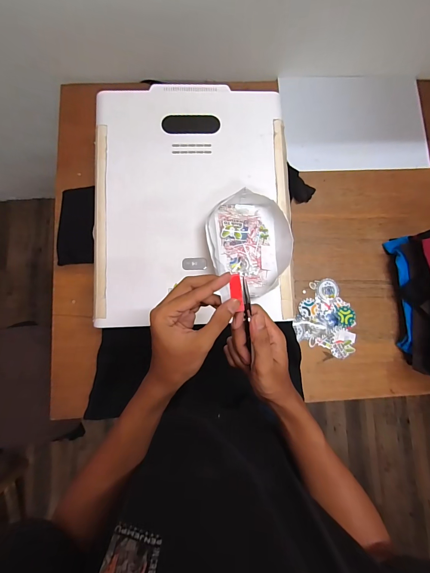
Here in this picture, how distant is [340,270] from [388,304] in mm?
152

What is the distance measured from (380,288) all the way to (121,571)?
0.767 meters

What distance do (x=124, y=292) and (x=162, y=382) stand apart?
28.0 cm

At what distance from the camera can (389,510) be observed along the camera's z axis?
1.417m

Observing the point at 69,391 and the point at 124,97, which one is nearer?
the point at 124,97

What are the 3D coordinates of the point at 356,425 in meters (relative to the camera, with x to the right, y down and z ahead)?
(0.724, 0.709, 1.444)

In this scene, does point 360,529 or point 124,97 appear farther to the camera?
point 124,97

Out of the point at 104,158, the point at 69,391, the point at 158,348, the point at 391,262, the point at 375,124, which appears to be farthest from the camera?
the point at 375,124

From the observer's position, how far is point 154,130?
601 millimetres

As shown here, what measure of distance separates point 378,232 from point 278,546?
749mm

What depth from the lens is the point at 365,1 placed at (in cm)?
74.5

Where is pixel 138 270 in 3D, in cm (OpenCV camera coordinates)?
(-15.4, -3.1, 56.5)

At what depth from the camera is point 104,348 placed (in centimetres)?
63.7

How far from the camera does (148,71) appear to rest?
3.169ft

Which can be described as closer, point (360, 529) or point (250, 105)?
point (360, 529)

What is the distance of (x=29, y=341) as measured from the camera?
1.279 metres

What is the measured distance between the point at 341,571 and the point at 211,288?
10.77 inches

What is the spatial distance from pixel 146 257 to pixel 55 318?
1.047ft

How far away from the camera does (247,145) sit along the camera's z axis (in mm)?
601

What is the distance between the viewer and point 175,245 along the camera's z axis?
57.4 cm

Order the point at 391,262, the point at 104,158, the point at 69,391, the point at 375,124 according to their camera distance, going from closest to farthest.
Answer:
1. the point at 104,158
2. the point at 69,391
3. the point at 391,262
4. the point at 375,124

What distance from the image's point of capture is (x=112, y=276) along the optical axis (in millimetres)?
561

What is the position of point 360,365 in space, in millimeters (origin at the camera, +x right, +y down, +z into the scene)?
(373, 203, 722)
